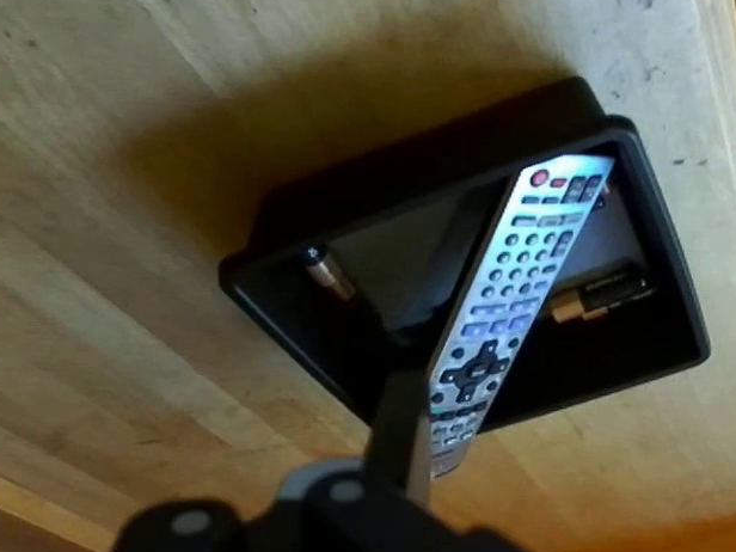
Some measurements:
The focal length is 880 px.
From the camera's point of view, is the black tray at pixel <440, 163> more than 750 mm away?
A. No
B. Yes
A
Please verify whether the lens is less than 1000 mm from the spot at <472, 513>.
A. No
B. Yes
B
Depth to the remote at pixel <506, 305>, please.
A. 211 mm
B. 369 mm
B
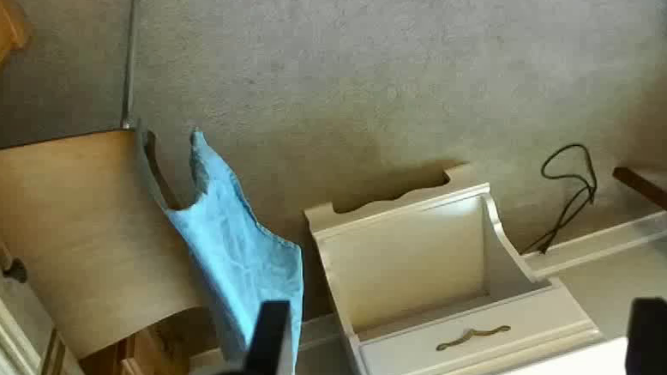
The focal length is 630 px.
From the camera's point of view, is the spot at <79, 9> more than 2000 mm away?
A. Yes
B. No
B
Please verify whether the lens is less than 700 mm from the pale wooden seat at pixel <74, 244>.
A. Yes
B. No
B
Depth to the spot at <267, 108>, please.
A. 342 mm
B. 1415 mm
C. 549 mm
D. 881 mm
B
